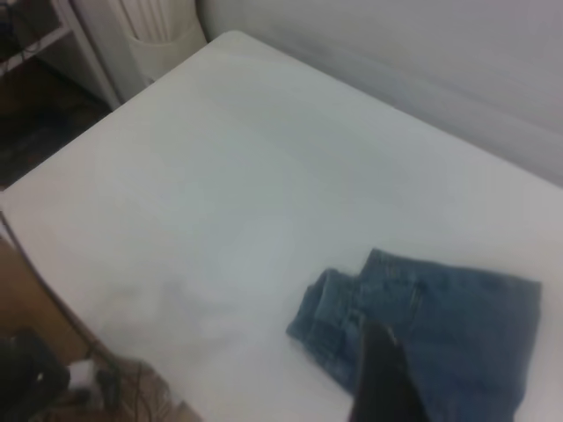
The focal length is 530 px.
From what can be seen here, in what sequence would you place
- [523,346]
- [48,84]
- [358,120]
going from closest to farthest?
[523,346] < [358,120] < [48,84]

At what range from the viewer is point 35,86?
2.399m

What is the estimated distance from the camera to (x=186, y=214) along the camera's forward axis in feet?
2.782

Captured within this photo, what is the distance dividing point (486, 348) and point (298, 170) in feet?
1.264

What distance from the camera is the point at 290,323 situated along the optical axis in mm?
684

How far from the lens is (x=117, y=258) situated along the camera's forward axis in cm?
82.0

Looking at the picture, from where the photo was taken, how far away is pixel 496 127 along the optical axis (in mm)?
836

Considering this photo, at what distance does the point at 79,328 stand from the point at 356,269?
0.396 m

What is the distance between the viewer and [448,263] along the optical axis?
2.376 ft

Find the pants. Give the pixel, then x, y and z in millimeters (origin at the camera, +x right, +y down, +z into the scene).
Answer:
(440, 325), at (202, 136, 666)

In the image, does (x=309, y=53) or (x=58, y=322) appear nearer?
(x=58, y=322)

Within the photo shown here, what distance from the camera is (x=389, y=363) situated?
0.104 metres

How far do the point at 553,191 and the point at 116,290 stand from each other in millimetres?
643

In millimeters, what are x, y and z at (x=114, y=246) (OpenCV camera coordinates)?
(-251, 48, 833)

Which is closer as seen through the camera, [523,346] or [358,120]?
[523,346]

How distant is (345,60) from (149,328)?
1.939 ft

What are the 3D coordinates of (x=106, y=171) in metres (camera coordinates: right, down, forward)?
(-0.295, -0.077, 0.933)

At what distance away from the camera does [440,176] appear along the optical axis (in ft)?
2.671
